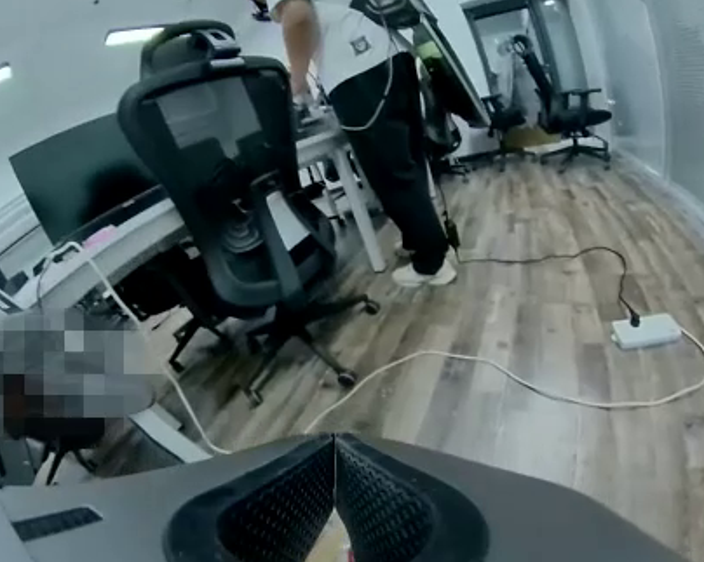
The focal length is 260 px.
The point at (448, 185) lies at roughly 239 centimetres from the camera.
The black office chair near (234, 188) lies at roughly 66 centimetres from the camera.
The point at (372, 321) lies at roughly 112 centimetres from the camera.
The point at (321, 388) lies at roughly 89 centimetres from the camera.
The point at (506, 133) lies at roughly 232 centimetres from the camera.
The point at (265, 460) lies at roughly 7 centimetres from the camera.
